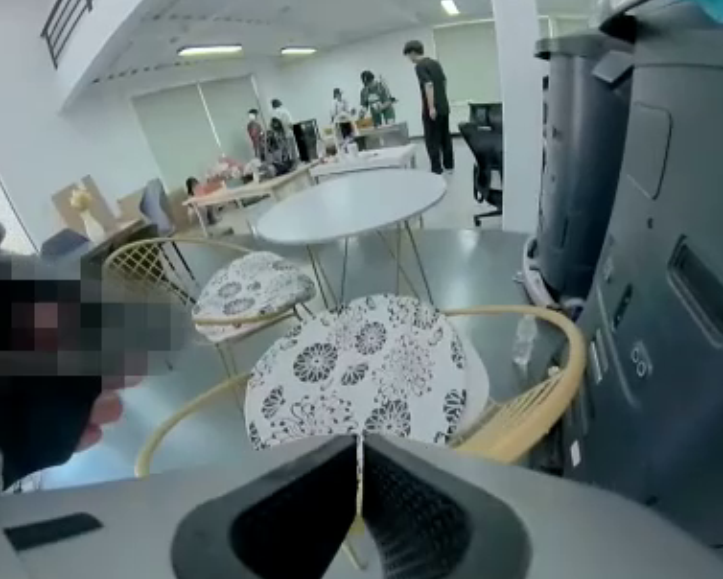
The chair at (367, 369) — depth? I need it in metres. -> Maybe 0.492 m.
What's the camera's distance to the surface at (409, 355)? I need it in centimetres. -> It's 47.6 cm away.
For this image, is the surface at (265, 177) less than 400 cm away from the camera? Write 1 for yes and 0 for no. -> 1
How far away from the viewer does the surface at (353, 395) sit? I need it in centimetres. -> Close to 45.0 cm.
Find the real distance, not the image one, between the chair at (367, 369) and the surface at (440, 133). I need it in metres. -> roughly 3.400 m
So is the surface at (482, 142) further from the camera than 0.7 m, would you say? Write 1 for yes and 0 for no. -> 1
